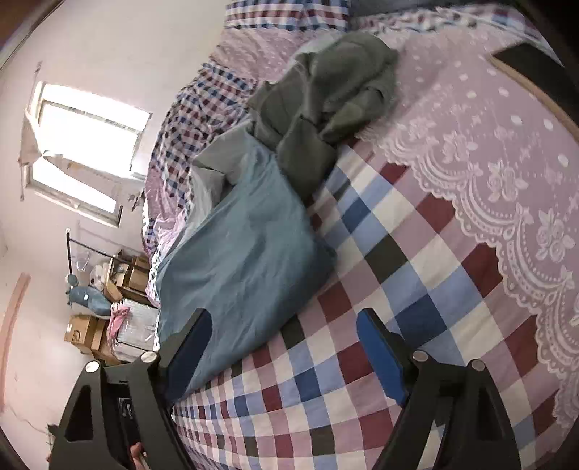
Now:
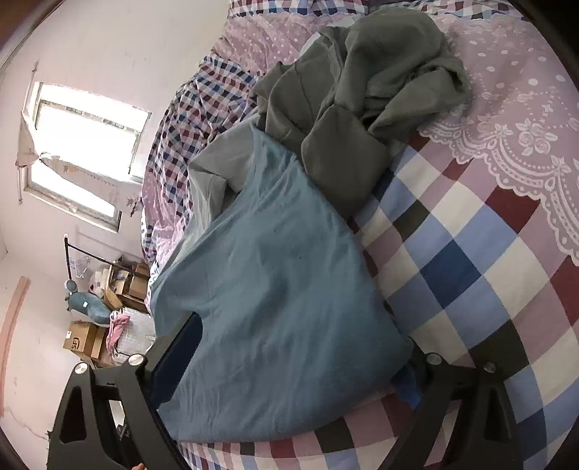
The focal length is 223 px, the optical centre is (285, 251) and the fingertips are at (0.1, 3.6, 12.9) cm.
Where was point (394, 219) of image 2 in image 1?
[333, 192]
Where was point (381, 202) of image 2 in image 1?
[327, 182]
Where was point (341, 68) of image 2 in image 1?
[307, 90]
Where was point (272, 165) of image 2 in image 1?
[260, 162]
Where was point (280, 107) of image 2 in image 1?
[266, 118]
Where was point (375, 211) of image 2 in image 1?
[323, 188]
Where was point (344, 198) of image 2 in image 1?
[303, 181]
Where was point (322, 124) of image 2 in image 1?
[291, 133]
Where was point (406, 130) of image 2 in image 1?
[346, 134]
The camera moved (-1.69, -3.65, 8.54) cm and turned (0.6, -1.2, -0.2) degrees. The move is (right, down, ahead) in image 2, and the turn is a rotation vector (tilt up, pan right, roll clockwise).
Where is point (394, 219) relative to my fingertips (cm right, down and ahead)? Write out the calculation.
Same point in image 1: (333, 192)
Lens distortion: too large to triangulate
Depth by eye ≈ 13.0 cm
Right of the camera ≈ 7.0 cm
Down from the camera ≈ -2.0 cm
From the fingertips = (right, down, depth) − fingertips = (7.0, -2.0, 13.0) − (0.1, 3.6, 12.9) = (6.9, -5.6, 0.1) cm
Would the fingertips close on that exact spot? no
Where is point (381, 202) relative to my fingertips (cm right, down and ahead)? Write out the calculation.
Same point in image 1: (327, 182)
Lens distortion: too large to triangulate
Depth by eye ≈ 14.4 cm
Right of the camera ≈ 6.7 cm
Down from the camera ≈ -3.4 cm
From the fingertips = (right, down, depth) − fingertips = (6.7, -3.4, 14.4) − (0.1, 3.6, 12.9) = (6.6, -7.0, 1.5) cm
Would the fingertips close on that exact spot? no
